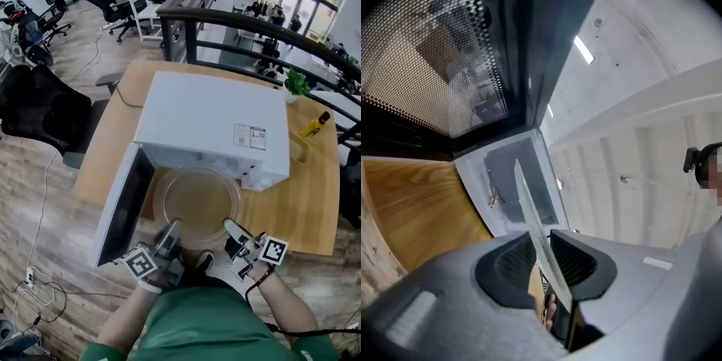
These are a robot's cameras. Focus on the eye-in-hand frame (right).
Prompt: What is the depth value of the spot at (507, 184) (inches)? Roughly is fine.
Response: 11 inches

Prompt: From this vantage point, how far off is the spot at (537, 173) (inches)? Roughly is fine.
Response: 11 inches

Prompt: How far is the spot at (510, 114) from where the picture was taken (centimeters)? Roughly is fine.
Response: 17 centimeters

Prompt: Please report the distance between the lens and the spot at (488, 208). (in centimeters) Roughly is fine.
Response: 28 centimeters

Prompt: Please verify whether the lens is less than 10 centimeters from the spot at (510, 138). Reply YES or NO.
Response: NO

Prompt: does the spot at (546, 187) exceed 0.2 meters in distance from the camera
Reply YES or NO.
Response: YES

